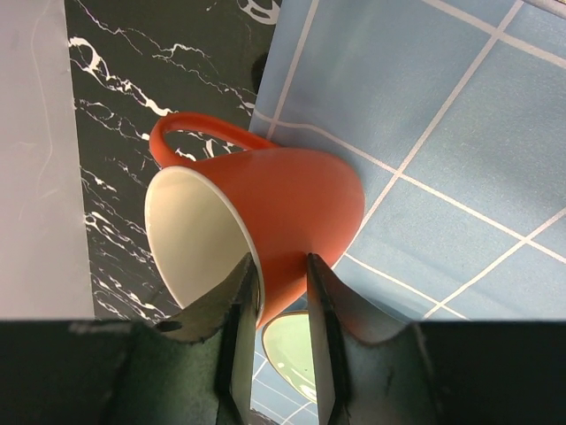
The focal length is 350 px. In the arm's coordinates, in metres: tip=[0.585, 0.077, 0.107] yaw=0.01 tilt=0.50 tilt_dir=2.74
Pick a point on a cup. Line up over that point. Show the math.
Cup: pixel (274, 203)
Where the gripper would land: (343, 172)
Gap right in the image ≈ -0.007 m
Gap up in the image ≈ 0.025 m (as if seen from straight overhead; perspective puts the point's pixel below the landing spot)
Image right, in the arm's axes = (cos(yaw), sin(yaw)) = (cos(0.01), sin(0.01)) = (1.000, 0.010)
Image up, in the arm's axes = (-sin(yaw), cos(yaw)) = (-0.010, 1.000)
Move = gap right × image right + gap up × image up = -0.007 × (1.000, 0.010) + 0.025 × (-0.010, 1.000) = (-0.007, 0.025) m
New position = tip + move = (0.585, 0.077) + (-0.007, 0.025) = (0.578, 0.102) m
Distance to move = √((-0.007)² + 0.025²) = 0.026 m
Lined up already (within 0.02 m)? 0.026 ≥ 0.02, so no
